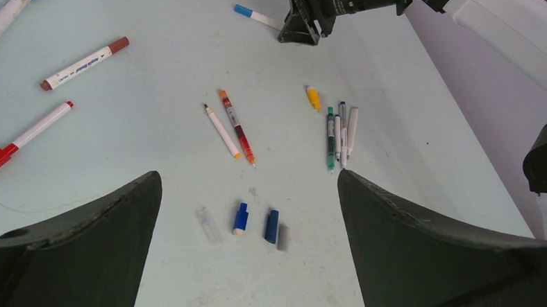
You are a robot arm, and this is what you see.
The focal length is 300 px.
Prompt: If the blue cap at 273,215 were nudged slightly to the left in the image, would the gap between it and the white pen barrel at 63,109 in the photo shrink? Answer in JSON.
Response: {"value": "yes"}

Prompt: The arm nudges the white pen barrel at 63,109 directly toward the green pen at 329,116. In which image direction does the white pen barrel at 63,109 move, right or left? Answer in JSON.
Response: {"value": "right"}

